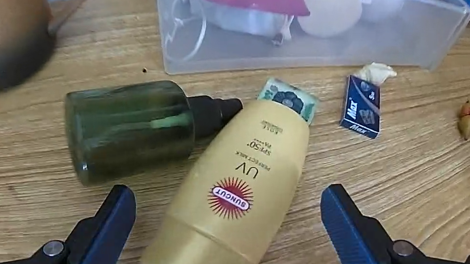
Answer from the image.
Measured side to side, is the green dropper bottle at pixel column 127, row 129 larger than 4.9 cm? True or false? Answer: false
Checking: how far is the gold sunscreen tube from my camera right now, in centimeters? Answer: 10.9 cm
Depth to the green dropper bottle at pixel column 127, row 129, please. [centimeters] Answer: 11.2 cm
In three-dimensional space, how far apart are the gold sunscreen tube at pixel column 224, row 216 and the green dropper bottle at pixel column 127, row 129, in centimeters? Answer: 5.1 cm
